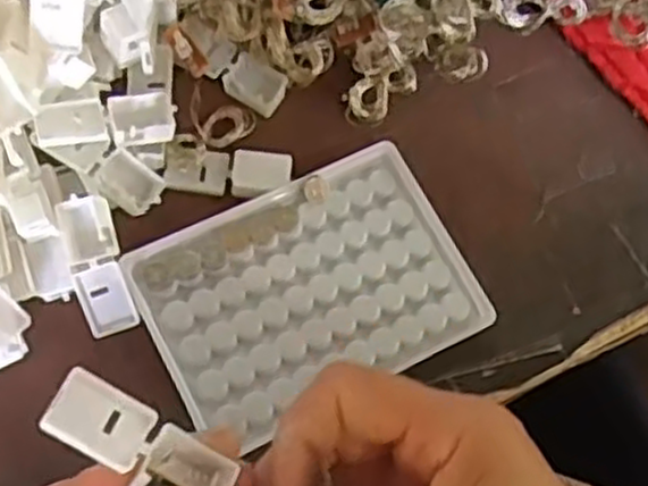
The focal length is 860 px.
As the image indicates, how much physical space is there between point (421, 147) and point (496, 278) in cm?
7.1

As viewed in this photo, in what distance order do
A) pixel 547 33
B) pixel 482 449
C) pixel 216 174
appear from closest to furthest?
pixel 482 449 → pixel 216 174 → pixel 547 33

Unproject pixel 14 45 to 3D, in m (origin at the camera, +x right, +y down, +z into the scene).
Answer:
(-0.120, -0.076, 0.342)

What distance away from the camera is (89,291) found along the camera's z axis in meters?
0.349

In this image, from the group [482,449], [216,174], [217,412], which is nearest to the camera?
[482,449]

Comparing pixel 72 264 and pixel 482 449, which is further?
pixel 72 264

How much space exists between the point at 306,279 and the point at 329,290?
10 millimetres

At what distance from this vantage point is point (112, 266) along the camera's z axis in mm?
344

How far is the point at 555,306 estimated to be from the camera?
0.371 metres

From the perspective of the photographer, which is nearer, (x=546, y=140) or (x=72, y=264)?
(x=72, y=264)

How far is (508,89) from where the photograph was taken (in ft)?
1.349

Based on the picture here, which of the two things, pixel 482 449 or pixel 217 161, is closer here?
pixel 482 449

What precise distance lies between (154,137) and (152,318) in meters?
0.076

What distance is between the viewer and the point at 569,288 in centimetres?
37.5

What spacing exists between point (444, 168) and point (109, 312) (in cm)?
16.0

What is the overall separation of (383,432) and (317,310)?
112 mm

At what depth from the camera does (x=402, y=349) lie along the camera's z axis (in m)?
0.353

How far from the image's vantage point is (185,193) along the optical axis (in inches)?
14.77

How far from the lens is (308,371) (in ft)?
1.137

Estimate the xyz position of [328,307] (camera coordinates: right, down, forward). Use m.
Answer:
(0.002, 0.027, 0.358)

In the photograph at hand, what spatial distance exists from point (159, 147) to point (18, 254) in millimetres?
73

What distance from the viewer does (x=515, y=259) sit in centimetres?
37.6

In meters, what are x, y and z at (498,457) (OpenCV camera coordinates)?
(0.050, 0.061, 0.245)
